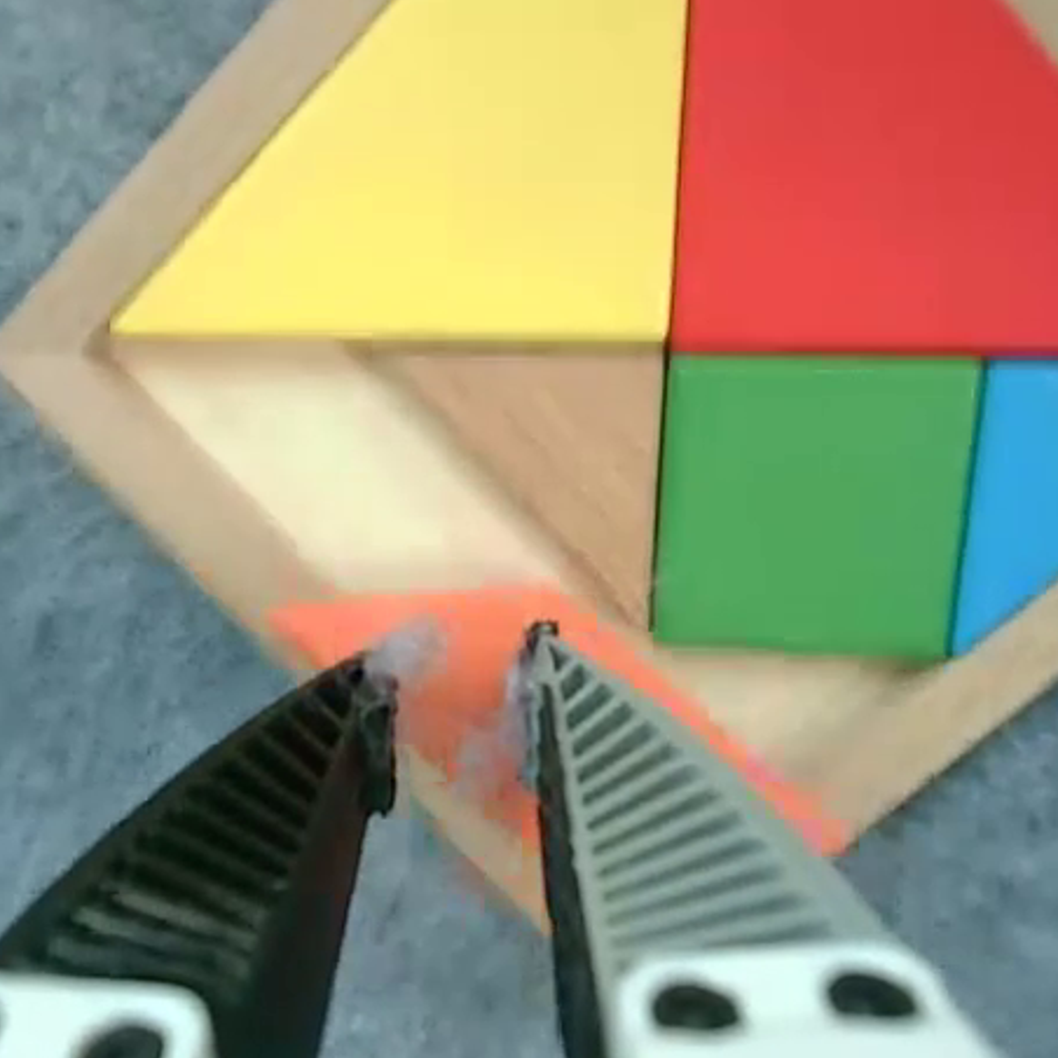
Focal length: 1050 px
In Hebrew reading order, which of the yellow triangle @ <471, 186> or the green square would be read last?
The yellow triangle
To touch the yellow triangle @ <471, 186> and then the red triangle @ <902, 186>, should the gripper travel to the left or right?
Right
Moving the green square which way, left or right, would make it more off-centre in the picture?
Right
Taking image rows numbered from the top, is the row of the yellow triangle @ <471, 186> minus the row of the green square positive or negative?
Negative
